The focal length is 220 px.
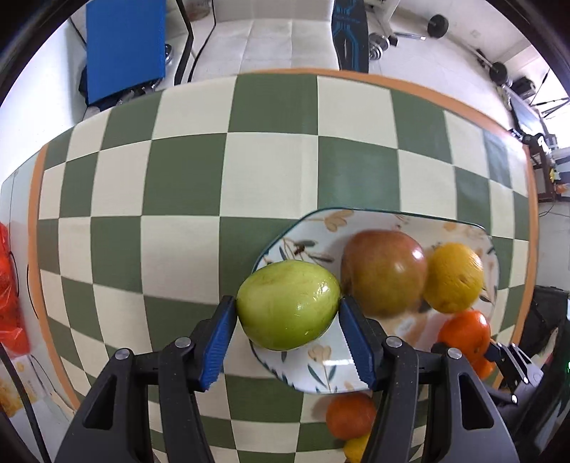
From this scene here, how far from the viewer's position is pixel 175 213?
0.173m

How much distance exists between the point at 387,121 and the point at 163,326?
0.299 metres

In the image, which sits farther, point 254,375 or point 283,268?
point 254,375

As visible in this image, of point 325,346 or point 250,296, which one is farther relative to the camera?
point 325,346

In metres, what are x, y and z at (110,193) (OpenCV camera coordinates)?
(-0.182, -0.051, 0.168)

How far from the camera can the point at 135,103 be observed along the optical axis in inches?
6.43

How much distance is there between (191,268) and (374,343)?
0.515 ft

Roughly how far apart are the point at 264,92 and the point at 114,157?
0.170 metres

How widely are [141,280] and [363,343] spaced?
195 mm

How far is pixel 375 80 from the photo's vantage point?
17.9 centimetres

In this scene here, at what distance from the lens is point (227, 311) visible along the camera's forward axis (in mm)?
98

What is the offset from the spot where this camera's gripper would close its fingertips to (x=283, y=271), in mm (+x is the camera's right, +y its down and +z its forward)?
(-2, -20, -20)

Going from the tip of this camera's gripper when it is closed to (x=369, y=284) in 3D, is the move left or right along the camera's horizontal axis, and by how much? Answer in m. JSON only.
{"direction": "right", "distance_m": 0.048}

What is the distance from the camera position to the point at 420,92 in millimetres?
181

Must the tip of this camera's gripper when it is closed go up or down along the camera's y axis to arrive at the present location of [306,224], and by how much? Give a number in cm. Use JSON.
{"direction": "up", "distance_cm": 4.7}

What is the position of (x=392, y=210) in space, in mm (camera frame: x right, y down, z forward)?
(97, -29, 181)

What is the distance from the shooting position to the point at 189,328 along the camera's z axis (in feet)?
0.583

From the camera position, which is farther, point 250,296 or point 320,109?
point 320,109

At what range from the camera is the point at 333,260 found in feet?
0.563

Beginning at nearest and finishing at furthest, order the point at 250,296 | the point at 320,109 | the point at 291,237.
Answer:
the point at 250,296
the point at 291,237
the point at 320,109

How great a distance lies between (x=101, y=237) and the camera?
0.169m

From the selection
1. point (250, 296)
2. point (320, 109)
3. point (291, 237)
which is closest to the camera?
point (250, 296)

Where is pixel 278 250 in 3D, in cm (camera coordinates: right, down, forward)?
(-0.6, 0.6, 15.2)

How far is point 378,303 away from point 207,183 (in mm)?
158

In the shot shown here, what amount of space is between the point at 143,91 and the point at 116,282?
606 mm

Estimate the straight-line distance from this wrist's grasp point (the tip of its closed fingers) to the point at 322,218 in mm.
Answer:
62

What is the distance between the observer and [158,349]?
0.177 metres
